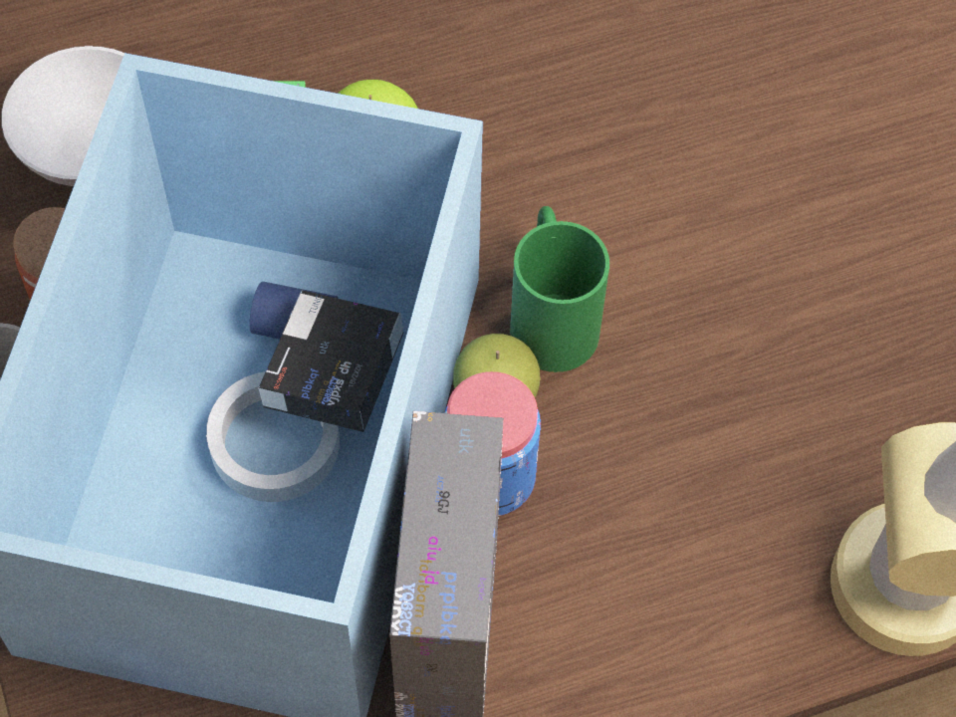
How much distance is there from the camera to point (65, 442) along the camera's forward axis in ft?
4.536

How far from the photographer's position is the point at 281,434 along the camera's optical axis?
1.479m

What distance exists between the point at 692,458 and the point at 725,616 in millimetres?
128

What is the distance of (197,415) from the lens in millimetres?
1486

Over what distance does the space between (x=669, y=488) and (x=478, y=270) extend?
0.231 m

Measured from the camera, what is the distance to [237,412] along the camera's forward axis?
58.43 inches

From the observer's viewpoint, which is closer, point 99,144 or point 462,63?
point 99,144

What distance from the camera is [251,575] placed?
4.678 feet

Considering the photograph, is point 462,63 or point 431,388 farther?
point 462,63

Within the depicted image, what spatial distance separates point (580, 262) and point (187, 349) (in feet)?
1.026

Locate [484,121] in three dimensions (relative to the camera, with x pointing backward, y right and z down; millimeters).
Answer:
(-1620, 5, -197)

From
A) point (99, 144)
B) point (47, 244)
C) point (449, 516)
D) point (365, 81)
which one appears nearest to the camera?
point (449, 516)

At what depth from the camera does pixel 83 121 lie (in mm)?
1610

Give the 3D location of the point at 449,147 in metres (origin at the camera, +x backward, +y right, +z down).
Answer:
(-1.371, -0.020, -0.149)

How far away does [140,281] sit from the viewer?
149.5cm

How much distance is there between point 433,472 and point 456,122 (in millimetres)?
267

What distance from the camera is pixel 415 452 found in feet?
4.057
